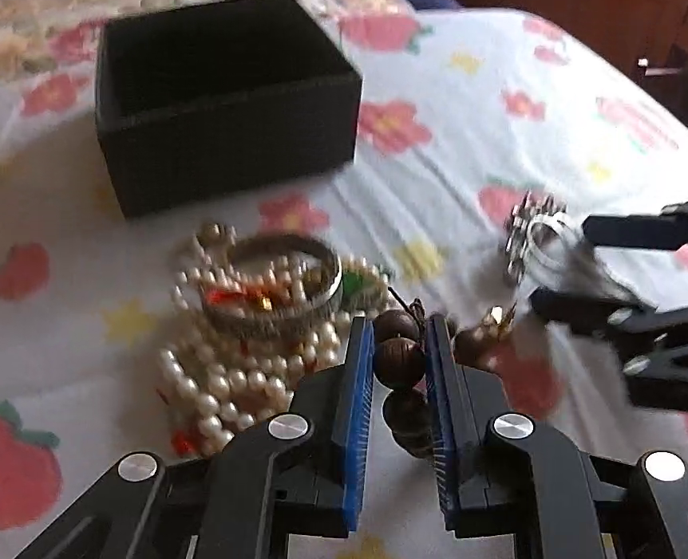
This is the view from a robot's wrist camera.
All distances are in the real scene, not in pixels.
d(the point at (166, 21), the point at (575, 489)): 12.3 inches.
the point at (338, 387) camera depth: 3.9 inches.
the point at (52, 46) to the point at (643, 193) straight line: 43.2 inches.
